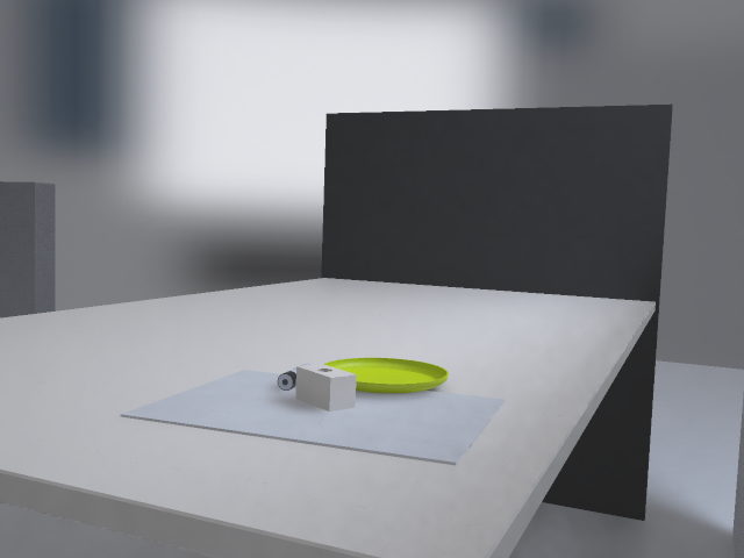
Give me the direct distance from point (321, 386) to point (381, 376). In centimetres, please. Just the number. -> 17.4
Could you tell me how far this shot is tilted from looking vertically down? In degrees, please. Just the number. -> 85
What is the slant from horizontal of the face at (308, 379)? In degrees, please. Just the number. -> 90
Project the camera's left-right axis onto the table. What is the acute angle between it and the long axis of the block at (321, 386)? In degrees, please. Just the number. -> 52
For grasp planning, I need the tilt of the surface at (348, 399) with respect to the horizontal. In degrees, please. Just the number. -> 90
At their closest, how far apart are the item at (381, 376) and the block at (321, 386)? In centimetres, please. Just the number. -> 2.5
